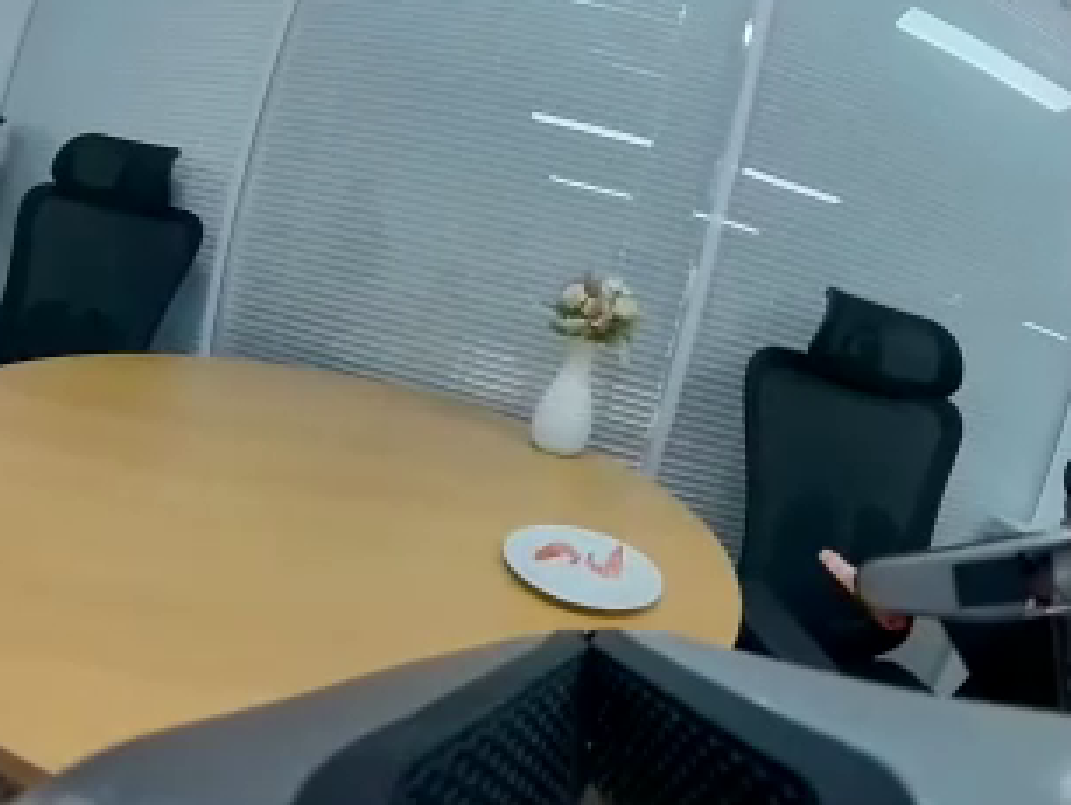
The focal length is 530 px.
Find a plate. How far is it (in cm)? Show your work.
Location: (582, 568)
Edge pixels: (501, 549), (664, 590)
Apparent size = sqrt((664 - 501)^2 + (590 - 549)^2) = 168 px
Physical size ≈ 15.8 cm
Depth = focal length * physical size / apparent size = 530 * 15.8 / 168 = 49.8 cm
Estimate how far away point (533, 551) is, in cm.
48.4
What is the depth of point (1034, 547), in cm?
16.8
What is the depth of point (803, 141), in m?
1.049
